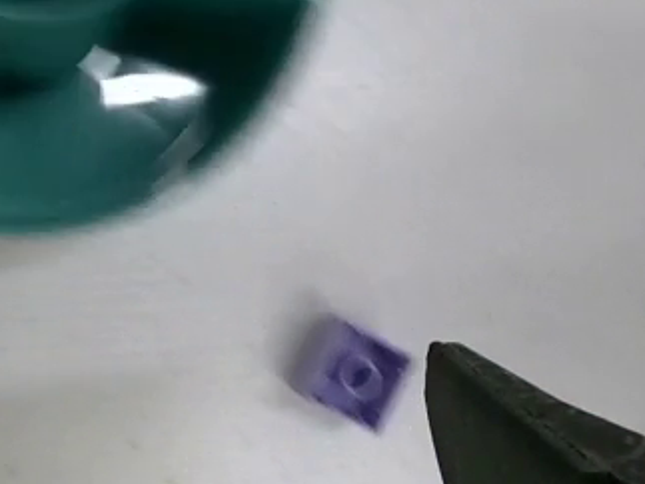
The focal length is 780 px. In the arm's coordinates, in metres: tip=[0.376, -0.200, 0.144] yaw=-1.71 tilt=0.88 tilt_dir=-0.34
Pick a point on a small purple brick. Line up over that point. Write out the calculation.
Small purple brick: pixel (350, 373)
Spot straight below the gripper: (122, 309)
Gap right in the image ≈ 0.078 m
Gap up in the image ≈ -0.024 m
Image right, in the arm's axes = (cos(yaw), sin(yaw)) = (cos(-1.71), sin(-1.71)) = (-0.139, -0.990)
Image up, in the arm's axes = (-sin(yaw), cos(yaw)) = (0.990, -0.139)
Move = gap right · image right + gap up · image up = 0.078 · (-0.139, -0.990) + (-0.024) · (0.990, -0.139) = (-0.035, -0.074) m
Target = tip + move = (0.376, -0.200) + (-0.035, -0.074) = (0.341, -0.274) m
Distance to move = √((-0.035)² + (-0.074)²) = 0.082 m
Lined up before moving (within 0.02 m)? 0.082 ≥ 0.02, so no
